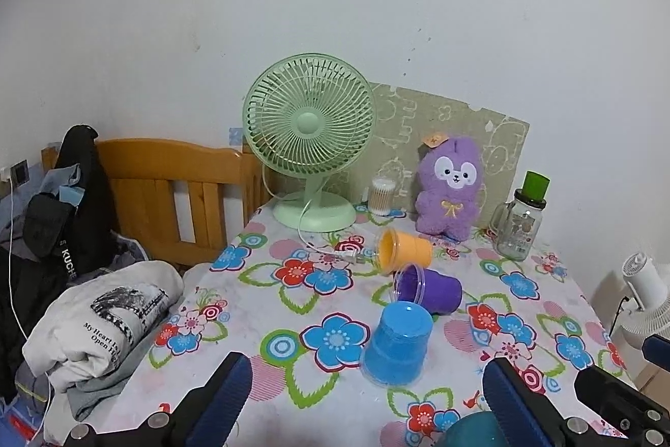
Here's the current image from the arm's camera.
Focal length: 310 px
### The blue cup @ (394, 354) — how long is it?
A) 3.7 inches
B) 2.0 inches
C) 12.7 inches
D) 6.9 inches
A

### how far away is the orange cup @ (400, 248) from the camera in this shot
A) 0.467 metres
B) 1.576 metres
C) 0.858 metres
A

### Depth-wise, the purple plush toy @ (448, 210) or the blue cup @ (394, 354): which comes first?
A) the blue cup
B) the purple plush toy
A

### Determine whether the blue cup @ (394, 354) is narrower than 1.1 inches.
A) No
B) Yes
A

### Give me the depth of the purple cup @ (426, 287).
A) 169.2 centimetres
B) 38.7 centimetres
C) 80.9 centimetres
B

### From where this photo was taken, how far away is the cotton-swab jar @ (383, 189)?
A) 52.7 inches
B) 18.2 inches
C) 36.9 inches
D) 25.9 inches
D

